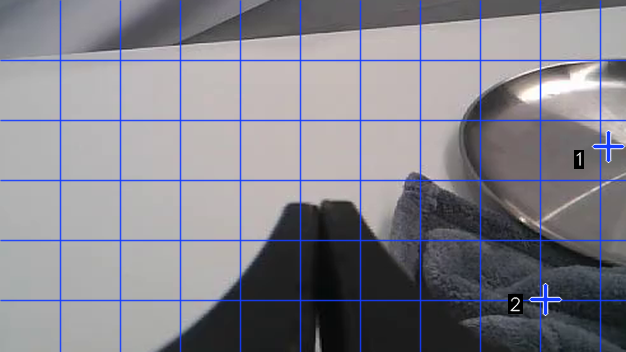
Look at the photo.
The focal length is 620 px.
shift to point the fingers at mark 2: 11.1 cm to the right, 12.4 cm down
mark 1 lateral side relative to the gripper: Right
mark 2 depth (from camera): 30.7 cm
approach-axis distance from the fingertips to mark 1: 30.9 cm
